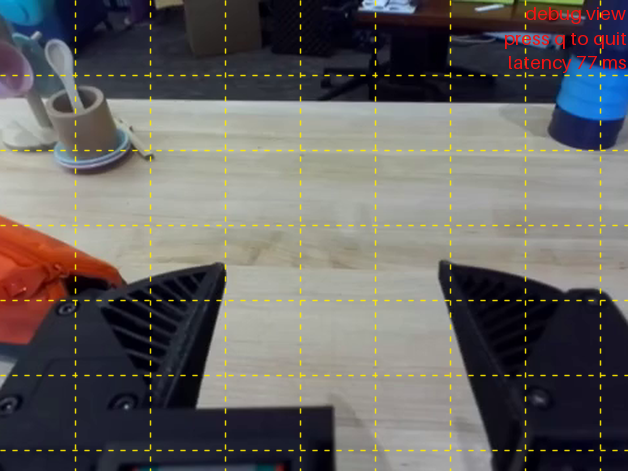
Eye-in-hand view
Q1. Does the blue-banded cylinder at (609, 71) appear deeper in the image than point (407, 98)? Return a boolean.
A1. false

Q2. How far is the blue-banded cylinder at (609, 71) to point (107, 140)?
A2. 52.7 cm

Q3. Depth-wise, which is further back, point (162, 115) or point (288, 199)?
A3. point (162, 115)

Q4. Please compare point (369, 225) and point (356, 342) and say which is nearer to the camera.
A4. point (356, 342)

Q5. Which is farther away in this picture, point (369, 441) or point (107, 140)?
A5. point (107, 140)

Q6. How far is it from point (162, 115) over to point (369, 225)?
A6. 33.6 cm

